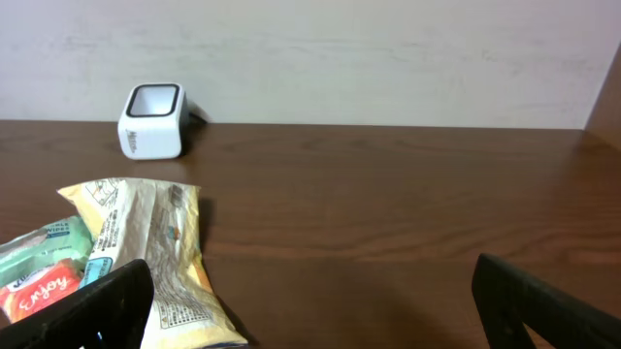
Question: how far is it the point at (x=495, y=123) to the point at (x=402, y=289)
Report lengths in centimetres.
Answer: roughly 44.7 centimetres

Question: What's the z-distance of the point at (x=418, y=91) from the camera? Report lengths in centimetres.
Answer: roughly 55.7 centimetres

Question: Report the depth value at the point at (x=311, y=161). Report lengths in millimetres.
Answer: roughly 478 millimetres

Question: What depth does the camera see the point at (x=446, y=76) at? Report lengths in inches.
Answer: roughly 21.3 inches

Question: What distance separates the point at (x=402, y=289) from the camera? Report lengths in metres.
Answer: roughly 0.282 metres

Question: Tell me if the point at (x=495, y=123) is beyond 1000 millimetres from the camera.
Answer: no

